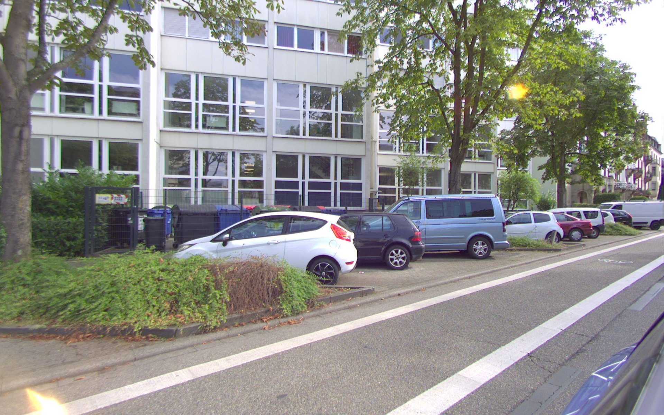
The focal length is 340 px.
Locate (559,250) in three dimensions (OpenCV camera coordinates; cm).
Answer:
(814, 160, 1204)

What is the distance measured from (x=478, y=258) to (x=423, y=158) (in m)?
14.9

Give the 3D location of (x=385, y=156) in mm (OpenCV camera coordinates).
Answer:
(3995, -3087, 23599)

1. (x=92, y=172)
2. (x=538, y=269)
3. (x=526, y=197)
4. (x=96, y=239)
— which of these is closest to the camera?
(x=538, y=269)

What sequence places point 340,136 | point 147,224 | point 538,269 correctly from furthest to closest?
point 340,136
point 147,224
point 538,269

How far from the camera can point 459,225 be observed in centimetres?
1059

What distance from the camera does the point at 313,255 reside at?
657 centimetres

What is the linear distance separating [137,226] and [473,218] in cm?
1100

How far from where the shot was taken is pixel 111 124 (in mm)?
14816

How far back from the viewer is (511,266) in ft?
29.9

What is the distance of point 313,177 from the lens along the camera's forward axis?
18.6 m

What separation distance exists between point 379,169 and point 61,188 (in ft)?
70.2

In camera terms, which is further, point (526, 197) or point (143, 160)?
point (526, 197)

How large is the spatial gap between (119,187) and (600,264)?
49.7 ft

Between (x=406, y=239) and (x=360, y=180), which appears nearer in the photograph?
(x=406, y=239)

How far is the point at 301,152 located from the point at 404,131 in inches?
217

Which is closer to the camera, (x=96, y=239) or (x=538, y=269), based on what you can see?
(x=538, y=269)

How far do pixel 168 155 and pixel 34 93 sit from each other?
1380cm

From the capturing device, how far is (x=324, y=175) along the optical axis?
69.1ft

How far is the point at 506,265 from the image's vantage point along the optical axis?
9.00 m

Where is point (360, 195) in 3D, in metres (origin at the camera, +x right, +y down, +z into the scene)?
(1.85, -0.43, 19.27)

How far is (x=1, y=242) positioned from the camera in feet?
17.3

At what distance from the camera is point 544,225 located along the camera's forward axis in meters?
14.9
